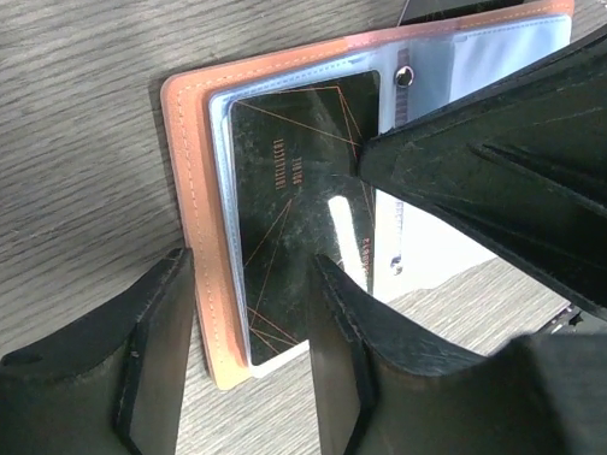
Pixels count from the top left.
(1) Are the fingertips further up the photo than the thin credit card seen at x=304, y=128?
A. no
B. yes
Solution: A
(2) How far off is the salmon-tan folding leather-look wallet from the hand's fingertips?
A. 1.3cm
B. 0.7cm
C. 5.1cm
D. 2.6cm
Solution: C
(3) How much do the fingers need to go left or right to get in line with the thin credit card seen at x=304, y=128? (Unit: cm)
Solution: Right 1.7cm.
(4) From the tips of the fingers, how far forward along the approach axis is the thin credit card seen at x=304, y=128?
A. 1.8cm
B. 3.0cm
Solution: B
